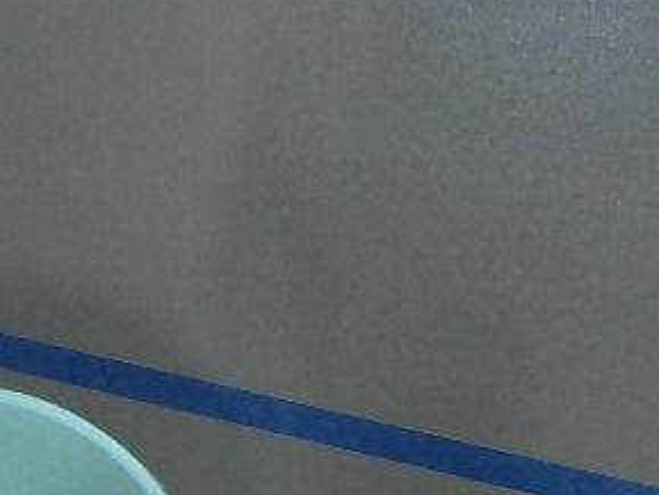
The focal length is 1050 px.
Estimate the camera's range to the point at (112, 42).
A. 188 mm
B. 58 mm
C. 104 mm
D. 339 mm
D
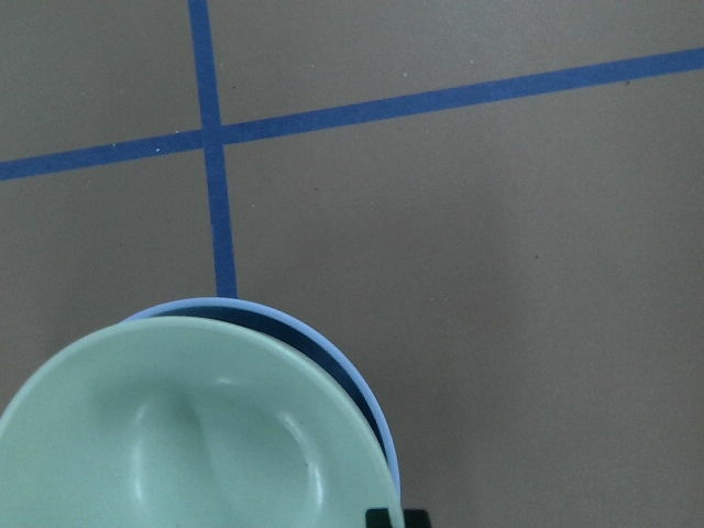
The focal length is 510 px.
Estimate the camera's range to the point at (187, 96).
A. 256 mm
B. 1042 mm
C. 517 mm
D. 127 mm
A
